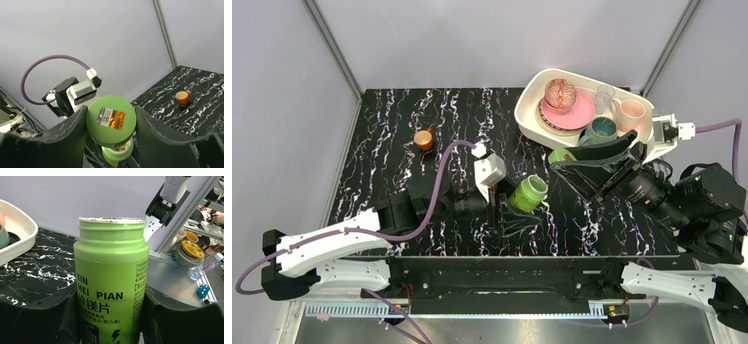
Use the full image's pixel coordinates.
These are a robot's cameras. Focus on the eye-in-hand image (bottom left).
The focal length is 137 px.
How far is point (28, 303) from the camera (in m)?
0.451
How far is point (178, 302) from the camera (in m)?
0.081
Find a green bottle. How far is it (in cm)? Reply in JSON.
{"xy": [111, 267], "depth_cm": 7.4}
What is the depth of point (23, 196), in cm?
65.9
